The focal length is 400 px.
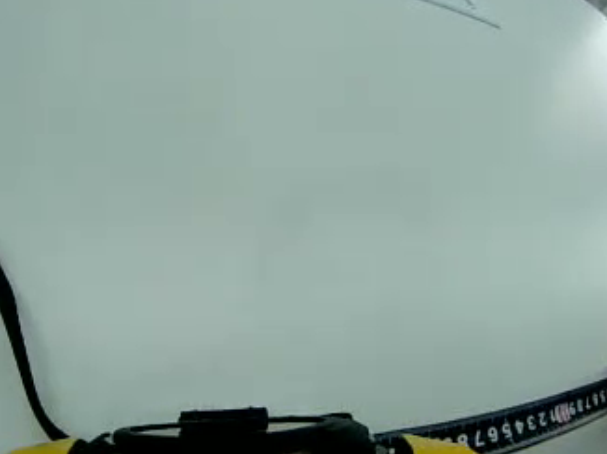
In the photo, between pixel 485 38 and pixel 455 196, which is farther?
pixel 485 38

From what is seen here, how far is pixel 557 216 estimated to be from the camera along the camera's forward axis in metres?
0.266

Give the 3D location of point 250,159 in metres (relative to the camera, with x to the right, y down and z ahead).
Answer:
(-0.028, -0.036, 0.205)

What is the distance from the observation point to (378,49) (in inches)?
11.34

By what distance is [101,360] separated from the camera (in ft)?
0.463

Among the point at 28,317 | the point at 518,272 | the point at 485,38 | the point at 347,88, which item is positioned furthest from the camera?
the point at 485,38

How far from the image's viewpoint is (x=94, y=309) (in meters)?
0.149

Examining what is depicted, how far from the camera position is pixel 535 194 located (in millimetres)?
267

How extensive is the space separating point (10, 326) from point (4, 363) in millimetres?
18

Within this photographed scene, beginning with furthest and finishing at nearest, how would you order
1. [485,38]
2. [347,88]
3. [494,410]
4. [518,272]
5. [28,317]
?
[485,38]
[347,88]
[518,272]
[494,410]
[28,317]

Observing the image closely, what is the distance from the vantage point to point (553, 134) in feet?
1.055

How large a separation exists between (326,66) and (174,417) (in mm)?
234

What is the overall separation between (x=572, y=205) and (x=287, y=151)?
25.1cm

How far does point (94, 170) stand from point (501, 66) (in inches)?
15.09

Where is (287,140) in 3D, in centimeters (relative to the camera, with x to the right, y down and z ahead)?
(-0.8, -4.9, 21.8)

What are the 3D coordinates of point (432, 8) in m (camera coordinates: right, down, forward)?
(0.146, -0.236, 0.363)

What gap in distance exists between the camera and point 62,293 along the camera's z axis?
0.485 ft

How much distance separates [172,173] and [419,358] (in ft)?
0.506

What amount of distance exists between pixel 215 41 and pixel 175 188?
123 mm

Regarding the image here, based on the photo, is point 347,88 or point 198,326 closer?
point 198,326

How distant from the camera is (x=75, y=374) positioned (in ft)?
0.442

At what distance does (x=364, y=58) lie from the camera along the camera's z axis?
27.6cm

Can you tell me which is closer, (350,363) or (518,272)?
(350,363)
